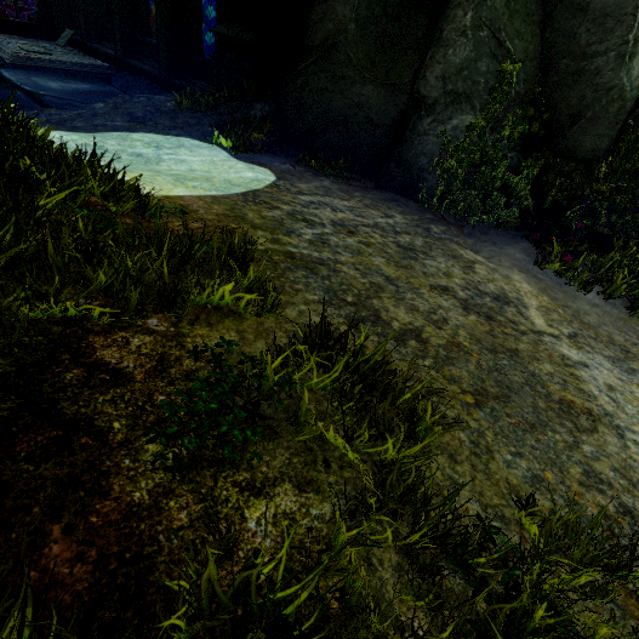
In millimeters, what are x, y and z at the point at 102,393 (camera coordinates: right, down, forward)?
(-1034, 354, 1783)

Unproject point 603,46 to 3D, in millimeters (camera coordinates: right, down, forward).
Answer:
(3837, -3682, 5689)

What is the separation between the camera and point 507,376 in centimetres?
335

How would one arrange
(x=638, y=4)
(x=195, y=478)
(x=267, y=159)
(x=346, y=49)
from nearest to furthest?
(x=195, y=478) → (x=638, y=4) → (x=346, y=49) → (x=267, y=159)

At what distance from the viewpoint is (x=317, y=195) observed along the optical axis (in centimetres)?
658

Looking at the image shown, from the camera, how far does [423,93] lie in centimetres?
664

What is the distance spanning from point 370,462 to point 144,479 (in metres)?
1.12

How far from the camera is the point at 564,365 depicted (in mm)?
3883

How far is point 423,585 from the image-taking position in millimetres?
1508

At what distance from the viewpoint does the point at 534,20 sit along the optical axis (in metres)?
6.12

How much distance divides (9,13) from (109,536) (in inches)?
1274

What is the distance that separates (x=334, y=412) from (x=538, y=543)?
1.18m

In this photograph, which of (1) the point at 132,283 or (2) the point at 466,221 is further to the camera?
(2) the point at 466,221

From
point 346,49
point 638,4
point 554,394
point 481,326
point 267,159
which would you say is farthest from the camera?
point 267,159

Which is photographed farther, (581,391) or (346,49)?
(346,49)

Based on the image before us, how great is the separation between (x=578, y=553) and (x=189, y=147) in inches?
330

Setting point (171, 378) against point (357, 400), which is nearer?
point (171, 378)

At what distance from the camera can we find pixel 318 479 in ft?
6.04

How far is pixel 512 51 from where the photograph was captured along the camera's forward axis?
6091 mm

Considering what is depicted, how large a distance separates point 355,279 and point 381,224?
7.78ft

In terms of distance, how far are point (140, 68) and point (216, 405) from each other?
1515 cm

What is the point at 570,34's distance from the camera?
233 inches

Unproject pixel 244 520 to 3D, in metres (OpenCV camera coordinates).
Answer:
(-0.32, 0.84, 1.55)
